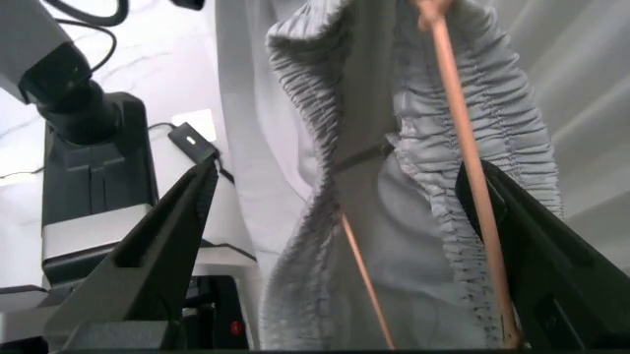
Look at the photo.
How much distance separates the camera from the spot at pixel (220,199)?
1186 millimeters
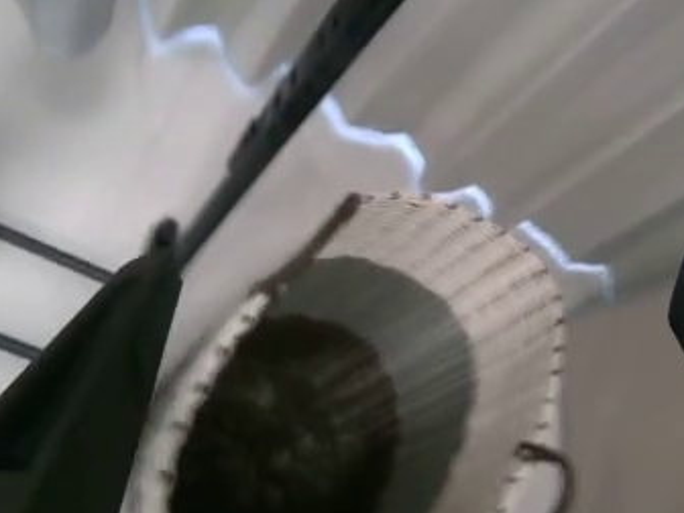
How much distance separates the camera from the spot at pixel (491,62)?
1133 millimeters
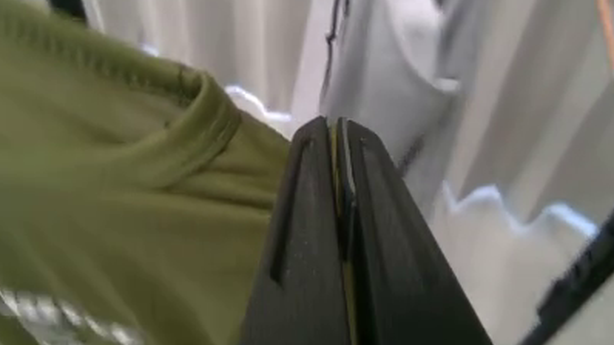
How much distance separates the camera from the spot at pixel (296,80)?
1382 millimeters
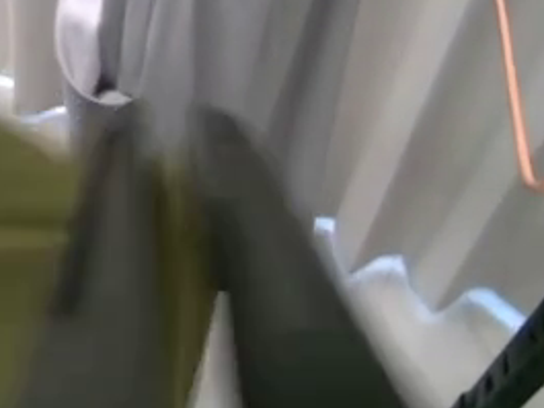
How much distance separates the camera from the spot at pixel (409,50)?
1130 millimeters
